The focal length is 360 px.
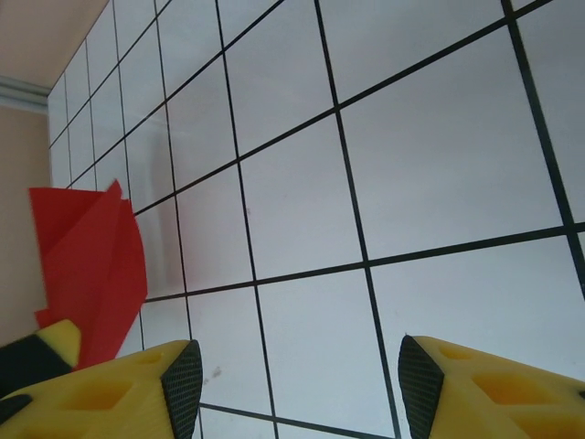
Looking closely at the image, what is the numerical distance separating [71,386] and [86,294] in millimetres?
237

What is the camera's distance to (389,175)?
0.674 ft

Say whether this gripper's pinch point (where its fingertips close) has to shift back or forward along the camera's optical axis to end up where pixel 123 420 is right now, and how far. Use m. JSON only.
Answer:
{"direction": "back", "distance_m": 0.037}

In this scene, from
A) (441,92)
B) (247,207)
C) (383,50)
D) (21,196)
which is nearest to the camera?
(441,92)

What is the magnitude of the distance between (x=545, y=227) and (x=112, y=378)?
171 millimetres

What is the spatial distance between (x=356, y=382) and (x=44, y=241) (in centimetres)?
24.4

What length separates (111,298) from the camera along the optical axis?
0.939 ft

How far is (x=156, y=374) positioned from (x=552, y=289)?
162 mm

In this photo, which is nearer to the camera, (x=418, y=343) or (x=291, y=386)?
(x=418, y=343)

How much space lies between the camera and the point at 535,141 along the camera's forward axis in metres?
0.159

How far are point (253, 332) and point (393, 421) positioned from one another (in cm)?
12.0

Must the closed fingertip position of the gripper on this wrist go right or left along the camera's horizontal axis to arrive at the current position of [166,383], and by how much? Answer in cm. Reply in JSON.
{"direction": "left", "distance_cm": 2.7}

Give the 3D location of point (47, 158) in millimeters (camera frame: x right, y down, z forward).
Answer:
(-467, -123, 681)

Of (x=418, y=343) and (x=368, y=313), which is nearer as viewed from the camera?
(x=418, y=343)

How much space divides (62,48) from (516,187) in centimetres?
69.7

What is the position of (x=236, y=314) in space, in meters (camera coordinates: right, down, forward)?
(-0.046, 0.074, 0.294)

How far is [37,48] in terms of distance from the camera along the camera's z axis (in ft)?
1.921

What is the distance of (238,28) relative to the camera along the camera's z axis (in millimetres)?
297

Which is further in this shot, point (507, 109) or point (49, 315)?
point (49, 315)

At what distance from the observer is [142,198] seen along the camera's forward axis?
1.336 feet

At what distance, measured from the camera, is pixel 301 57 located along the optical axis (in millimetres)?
251

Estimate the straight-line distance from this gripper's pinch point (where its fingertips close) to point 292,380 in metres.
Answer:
0.176

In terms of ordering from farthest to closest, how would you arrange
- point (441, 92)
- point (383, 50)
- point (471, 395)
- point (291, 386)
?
1. point (291, 386)
2. point (383, 50)
3. point (441, 92)
4. point (471, 395)

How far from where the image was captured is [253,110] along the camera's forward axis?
0.929 feet

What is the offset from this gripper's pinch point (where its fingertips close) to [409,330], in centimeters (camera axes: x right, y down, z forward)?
(6.2, 2.4, 10.3)

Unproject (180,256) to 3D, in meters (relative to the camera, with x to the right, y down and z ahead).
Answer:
(-0.109, 0.032, 0.351)

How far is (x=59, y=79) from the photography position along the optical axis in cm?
62.1
